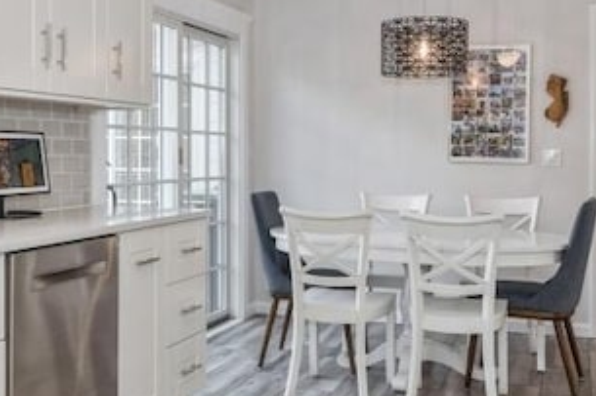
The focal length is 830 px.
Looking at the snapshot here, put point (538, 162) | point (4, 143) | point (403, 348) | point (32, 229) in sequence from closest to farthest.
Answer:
point (32, 229), point (4, 143), point (403, 348), point (538, 162)

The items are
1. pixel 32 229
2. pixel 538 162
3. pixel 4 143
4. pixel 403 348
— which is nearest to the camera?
pixel 32 229

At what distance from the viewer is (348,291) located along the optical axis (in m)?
3.99

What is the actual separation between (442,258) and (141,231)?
1.33 m

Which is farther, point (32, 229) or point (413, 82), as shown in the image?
point (413, 82)

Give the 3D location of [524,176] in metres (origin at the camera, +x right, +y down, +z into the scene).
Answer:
(1.44, -0.14, 5.30)

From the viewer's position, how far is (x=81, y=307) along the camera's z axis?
2724mm

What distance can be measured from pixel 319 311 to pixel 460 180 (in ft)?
6.50

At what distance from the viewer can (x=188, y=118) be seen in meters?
5.14

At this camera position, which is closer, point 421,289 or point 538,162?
point 421,289

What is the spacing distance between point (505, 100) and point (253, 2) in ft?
6.17

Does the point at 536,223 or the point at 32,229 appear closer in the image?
the point at 32,229

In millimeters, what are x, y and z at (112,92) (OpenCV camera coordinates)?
(-757, -431, 3374)

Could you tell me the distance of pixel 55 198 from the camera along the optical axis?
11.9 ft

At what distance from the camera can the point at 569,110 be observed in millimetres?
5195

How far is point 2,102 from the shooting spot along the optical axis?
324cm

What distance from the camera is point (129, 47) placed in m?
3.49

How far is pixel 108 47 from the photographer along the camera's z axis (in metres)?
3.33

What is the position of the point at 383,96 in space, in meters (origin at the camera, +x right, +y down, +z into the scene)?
(0.58, -0.69, 5.62)

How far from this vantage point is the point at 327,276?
422 cm

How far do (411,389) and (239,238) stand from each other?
2.25 meters

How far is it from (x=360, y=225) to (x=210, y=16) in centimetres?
210

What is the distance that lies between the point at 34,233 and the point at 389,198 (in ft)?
9.14
